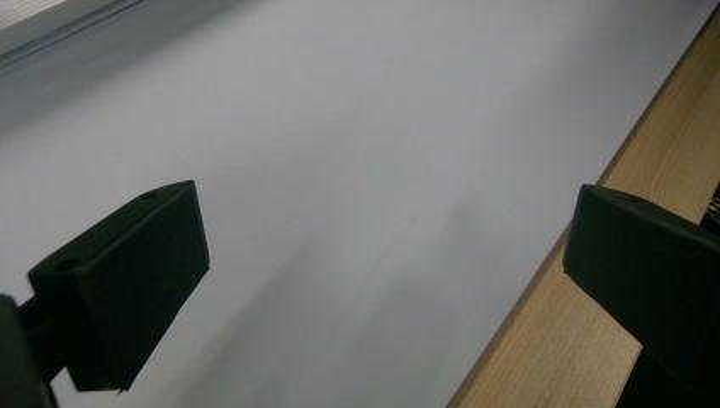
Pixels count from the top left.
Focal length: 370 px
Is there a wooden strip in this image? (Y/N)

Y

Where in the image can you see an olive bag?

no olive bag in view

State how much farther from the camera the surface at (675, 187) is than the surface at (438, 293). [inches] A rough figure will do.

2 inches

